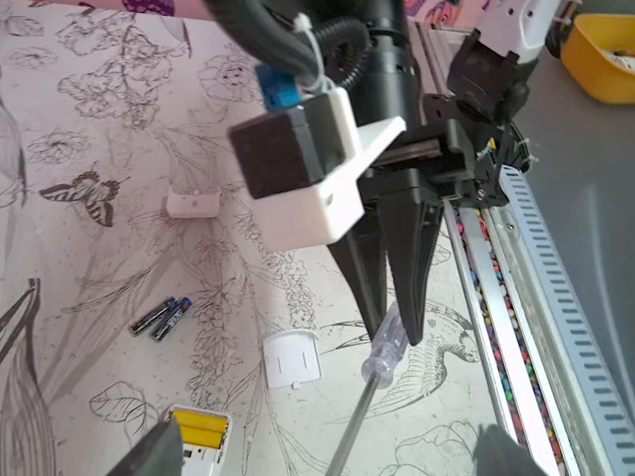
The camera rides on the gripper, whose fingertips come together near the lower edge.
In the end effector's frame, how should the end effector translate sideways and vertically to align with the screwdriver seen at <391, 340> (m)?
0.035 to the right; 0.057 down

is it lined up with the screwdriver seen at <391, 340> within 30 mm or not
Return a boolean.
False

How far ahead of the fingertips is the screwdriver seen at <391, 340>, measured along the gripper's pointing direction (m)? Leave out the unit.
0.097

